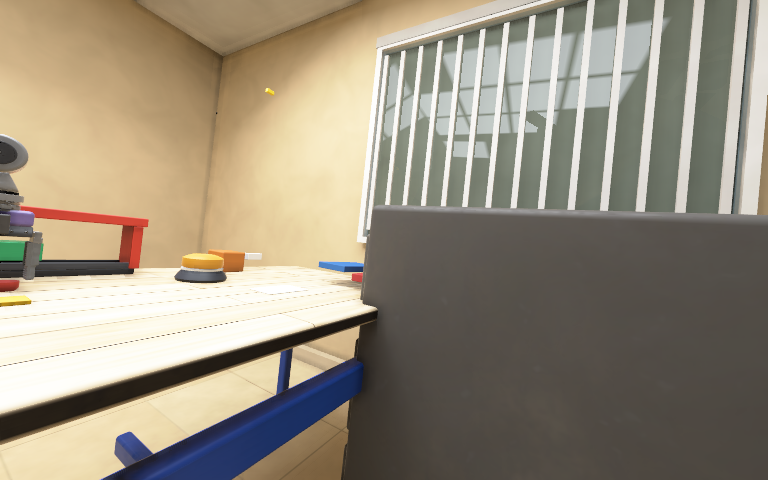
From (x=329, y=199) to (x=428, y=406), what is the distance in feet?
5.75

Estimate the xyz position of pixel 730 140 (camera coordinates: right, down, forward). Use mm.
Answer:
(1332, -383, 1116)

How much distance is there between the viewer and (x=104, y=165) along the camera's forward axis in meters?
2.33

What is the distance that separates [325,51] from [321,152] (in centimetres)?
82.2

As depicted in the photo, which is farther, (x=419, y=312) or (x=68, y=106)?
(x=68, y=106)

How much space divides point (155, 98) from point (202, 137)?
46.5 cm

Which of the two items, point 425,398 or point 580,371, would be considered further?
point 425,398

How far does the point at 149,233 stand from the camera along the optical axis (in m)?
2.63

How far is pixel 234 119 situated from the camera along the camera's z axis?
2.88 m

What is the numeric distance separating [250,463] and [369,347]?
34.1 cm

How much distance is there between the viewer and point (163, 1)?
2376mm

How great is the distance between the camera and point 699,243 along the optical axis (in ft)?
1.51

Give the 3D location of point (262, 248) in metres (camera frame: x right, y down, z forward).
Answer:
(-1.063, 0.074, 2.539)

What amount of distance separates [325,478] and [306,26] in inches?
120.13

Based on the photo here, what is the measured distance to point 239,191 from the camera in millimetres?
2759

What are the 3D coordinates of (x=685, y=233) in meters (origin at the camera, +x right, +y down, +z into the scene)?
(0.488, -0.011, 0.470)

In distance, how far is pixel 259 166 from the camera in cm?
263.4

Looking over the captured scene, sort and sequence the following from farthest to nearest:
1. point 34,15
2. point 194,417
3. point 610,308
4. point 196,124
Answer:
point 196,124, point 34,15, point 194,417, point 610,308

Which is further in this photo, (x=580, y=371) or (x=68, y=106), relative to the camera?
(x=68, y=106)

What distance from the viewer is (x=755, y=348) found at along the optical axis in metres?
0.42

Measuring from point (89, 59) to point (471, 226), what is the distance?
3191 mm

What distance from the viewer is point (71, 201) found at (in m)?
2.19

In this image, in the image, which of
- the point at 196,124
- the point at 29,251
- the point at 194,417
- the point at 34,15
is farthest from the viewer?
the point at 196,124
